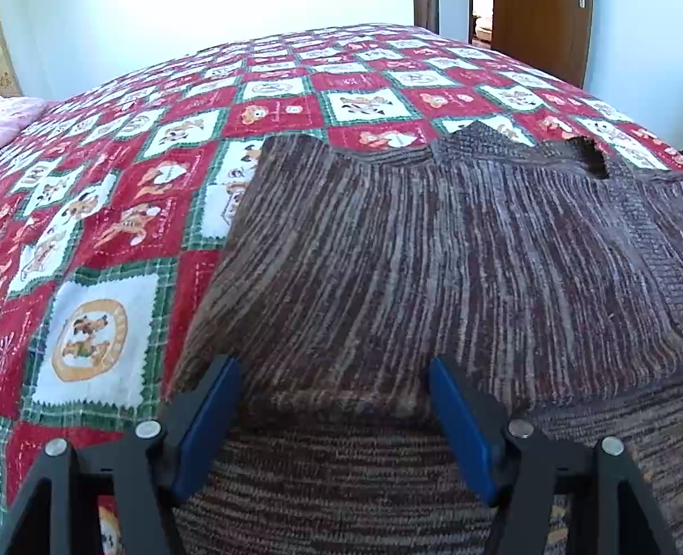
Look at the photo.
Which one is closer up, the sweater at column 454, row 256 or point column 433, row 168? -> It's the sweater at column 454, row 256.
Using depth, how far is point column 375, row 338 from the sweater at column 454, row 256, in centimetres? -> roughly 5.9 centimetres
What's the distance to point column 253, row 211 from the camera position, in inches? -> Its depth is about 6.9 inches.
